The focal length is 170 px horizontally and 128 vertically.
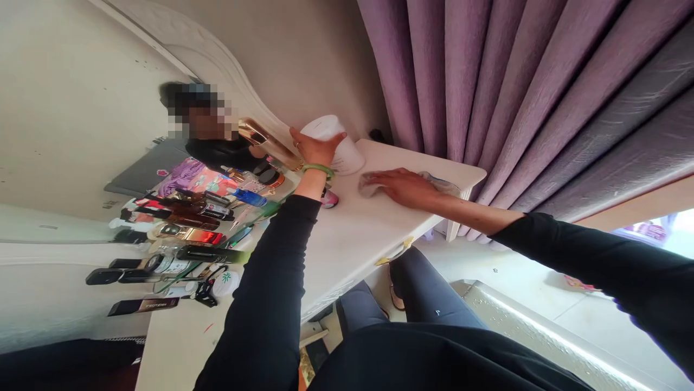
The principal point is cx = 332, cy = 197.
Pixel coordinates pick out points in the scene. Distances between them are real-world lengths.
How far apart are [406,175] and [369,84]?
420 mm

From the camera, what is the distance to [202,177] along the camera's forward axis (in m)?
1.924

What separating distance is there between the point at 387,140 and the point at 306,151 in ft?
1.295

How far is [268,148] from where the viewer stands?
0.366 m

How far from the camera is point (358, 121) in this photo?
0.544 meters

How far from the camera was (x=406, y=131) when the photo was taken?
445mm

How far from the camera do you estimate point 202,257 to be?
36.1 centimetres

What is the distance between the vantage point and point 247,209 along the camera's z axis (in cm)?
42.8

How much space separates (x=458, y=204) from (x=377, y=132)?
445mm

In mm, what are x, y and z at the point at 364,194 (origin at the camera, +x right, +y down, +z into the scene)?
(76, -9, 404)

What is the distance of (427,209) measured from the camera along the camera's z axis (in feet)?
0.984

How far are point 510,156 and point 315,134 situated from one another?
36.4 centimetres

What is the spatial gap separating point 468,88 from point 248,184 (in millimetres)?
494

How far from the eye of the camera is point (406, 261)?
21.50 inches

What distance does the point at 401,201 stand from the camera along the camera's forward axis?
33.2cm

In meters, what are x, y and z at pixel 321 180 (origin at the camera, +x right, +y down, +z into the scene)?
(-0.021, -0.041, 0.319)

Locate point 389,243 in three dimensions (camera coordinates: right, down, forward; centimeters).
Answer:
(12.5, 13.5, 37.1)

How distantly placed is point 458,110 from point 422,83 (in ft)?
0.304
